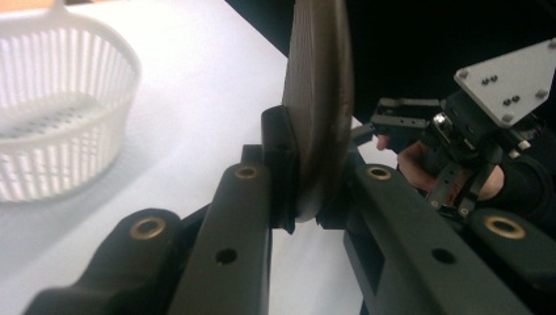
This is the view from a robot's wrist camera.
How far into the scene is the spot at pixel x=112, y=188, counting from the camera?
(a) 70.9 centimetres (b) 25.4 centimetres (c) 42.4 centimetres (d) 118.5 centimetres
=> b
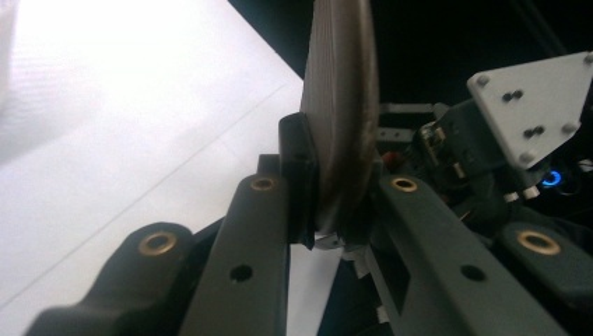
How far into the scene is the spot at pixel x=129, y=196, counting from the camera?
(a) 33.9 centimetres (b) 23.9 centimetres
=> b
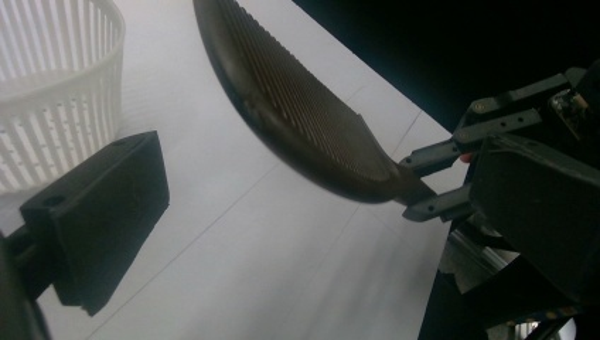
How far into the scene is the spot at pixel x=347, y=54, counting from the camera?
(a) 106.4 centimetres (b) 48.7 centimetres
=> b
